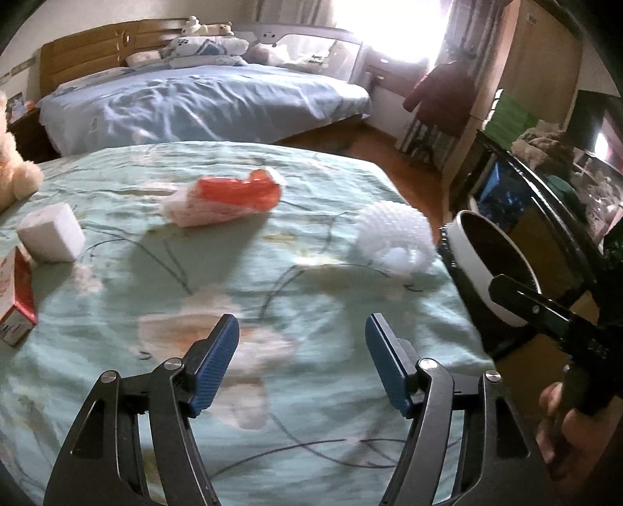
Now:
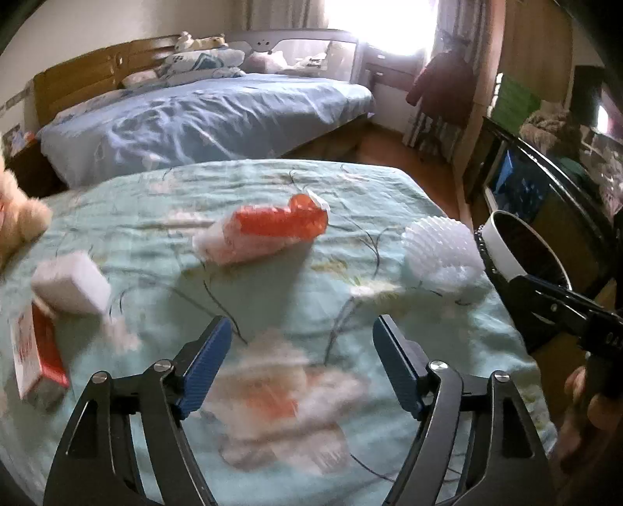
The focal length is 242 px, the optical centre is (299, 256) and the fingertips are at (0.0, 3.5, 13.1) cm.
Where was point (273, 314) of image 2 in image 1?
[218, 272]
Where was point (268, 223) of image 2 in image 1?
[226, 192]
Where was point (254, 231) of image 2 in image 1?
[213, 198]
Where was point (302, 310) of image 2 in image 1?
[245, 271]
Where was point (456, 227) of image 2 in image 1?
[409, 212]
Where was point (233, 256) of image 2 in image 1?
[191, 218]
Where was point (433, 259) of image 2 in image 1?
[380, 239]
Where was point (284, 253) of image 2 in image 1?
[239, 221]
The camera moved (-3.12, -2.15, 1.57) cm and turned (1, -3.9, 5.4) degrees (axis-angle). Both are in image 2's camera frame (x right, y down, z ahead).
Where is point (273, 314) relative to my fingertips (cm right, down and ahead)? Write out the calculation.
In image 1: (218, 272)
Lens distortion: too large to triangulate
Estimated depth ≈ 17.5 cm
Right of the camera ≈ -2.0 cm
Down from the camera ≈ 4.3 cm
Offset = (right, down, depth) - fingertips = (-2.0, 4.3, 17.5) - (0.0, 3.5, 13.1) = (-2.0, 0.8, 4.4) cm
Between the fingers? no
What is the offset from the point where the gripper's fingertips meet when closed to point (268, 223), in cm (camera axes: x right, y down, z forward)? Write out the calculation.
In image 1: (226, 192)
Lens distortion: too large to triangulate
Estimated depth ≈ 19.2 cm
Right of the camera = (x - centre x) * depth / focal length = (268 - 299) * 19.2 / 242 = -2.5 cm
Down from the camera = (y - centre y) * depth / focal length = (223 - 256) * 19.2 / 242 = -2.6 cm
Offset = (right, down, depth) - fingertips = (-2.5, -2.6, 19.2) - (0.0, 3.5, 13.1) = (-2.5, -6.1, 6.1) cm
Between the fingers? no
